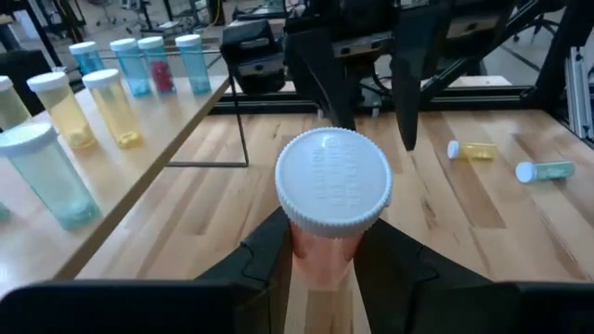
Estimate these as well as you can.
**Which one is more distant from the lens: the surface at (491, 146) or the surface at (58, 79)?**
surface at (491, 146)

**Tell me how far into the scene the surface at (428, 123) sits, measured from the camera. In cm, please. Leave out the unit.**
54.6

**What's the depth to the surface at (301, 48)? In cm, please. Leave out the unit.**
17.4

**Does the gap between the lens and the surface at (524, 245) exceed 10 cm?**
Yes

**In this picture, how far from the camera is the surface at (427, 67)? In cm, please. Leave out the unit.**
17.5

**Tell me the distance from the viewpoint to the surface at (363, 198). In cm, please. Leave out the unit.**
6.4

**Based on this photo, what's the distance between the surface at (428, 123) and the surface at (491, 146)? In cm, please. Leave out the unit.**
12.5

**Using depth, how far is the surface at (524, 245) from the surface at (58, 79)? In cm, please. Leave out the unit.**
46.5

